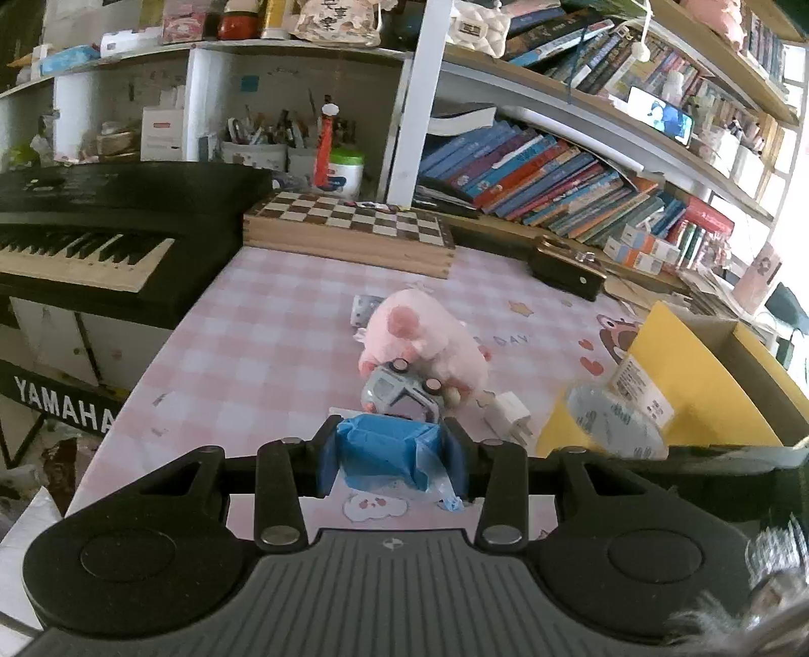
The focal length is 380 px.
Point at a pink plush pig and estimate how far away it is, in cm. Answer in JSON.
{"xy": [411, 327], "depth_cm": 27.8}
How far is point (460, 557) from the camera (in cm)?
5.4
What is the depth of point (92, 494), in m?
0.178
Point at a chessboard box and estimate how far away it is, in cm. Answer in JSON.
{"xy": [313, 224], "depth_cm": 47.5}
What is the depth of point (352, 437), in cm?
12.9
